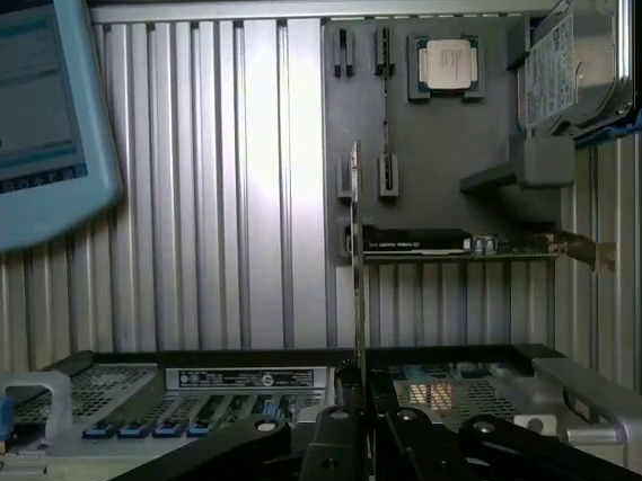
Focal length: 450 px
1. Distance of pixel (410, 301) from the lens? Reply in plain English.
About 39.9cm from the camera.
2. How far does pixel (583, 53) lie from the point of view of this shot? Reply in plain English.
I'd say 28.2cm.
3. Say the depth of pixel (258, 136). Reply in plain English.
It's 40.0cm away.
4. Looking at this photo, what's the depth of pixel (149, 60)? Reply in plain English.
Close to 40.5cm.
